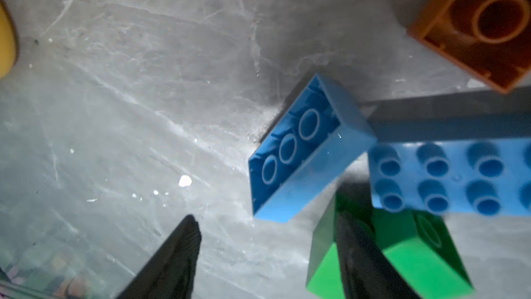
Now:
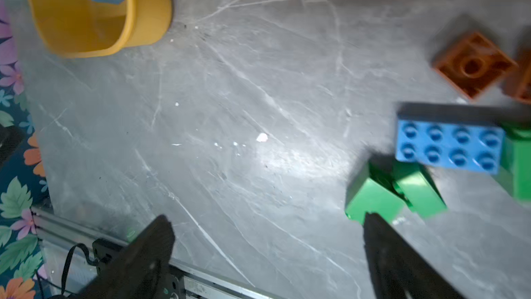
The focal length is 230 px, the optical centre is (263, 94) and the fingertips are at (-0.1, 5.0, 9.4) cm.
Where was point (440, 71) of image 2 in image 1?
[427, 41]
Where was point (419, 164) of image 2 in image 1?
[414, 215]
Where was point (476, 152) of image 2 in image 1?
[518, 185]
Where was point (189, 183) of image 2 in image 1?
[123, 243]
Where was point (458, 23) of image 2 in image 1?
out of view
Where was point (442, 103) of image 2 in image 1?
[441, 93]
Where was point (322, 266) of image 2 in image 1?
out of view
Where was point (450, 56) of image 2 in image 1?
[445, 7]
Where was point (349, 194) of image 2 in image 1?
[313, 257]
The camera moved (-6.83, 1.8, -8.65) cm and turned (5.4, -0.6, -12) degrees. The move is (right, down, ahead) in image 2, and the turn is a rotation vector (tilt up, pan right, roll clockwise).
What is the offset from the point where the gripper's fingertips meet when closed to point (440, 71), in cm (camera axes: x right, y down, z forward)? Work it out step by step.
Match in image 1: (427, 41)
Lens distortion: small
Without the rotation = (427, 41) rotated by (-5.4, 0.6, 12) degrees = (434, 98)
Shift in y = 98 - 71 = 27 px
Pixels from centre = 98 - 94 = 4 px
Depth = (focal length * move down - pixels from centre * move ahead) / shift = (230 * 1.8 - 4 * (-8.65)) / 27 = (414 - (-34.6)) / 27 = 448.6 / 27 = 16.6 cm
Right of the camera ~ 12.7 cm
Down from the camera ~ -1.5 cm
Offset = (right, down, depth) - fingertips = (12.7, -1.5, 16.6) - (-0.1, 5.0, 9.4) = (12.8, -6.5, 7.2) cm
Between the fingers? no
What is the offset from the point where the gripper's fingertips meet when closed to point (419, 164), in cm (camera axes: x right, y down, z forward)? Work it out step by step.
Match in image 1: (414, 215)
Lens distortion: small
Without the rotation = (414, 215) rotated by (-5.4, 0.6, 12) degrees = (394, 277)
Shift in y = 277 - 164 = 113 px
Pixels from centre = 277 - 94 = 183 px
Depth = (focal length * move down - pixels from centre * move ahead) / shift = (230 * 1.8 - 183 * (-8.65)) / 113 = (414 - (-1582.95)) / 113 = 1996.95 / 113 = 17.7 cm
Right of the camera ~ 12.0 cm
Down from the camera ~ 5.1 cm
Offset = (right, down, depth) - fingertips = (12.0, 5.1, 17.7) - (-0.1, 5.0, 9.4) = (12.1, 0.1, 8.3) cm
Between the fingers? no
